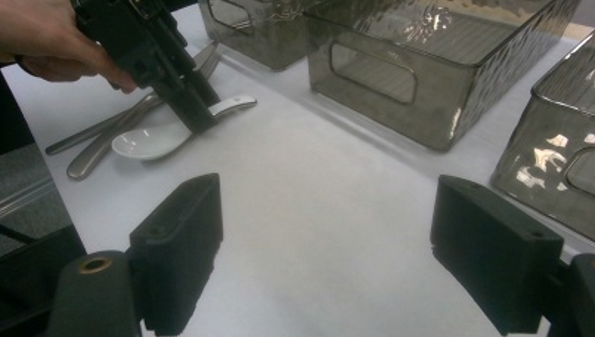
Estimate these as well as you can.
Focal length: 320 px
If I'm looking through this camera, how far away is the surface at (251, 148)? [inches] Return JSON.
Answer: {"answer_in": 10.8}
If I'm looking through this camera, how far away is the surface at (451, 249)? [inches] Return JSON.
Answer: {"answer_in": 3.6}
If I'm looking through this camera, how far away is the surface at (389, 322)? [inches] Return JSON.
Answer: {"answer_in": 6.7}
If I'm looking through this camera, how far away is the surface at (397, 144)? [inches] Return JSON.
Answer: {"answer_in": 10.4}
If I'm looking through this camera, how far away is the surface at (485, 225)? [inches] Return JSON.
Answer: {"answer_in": 3.1}
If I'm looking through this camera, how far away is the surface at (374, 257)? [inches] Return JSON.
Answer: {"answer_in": 7.8}
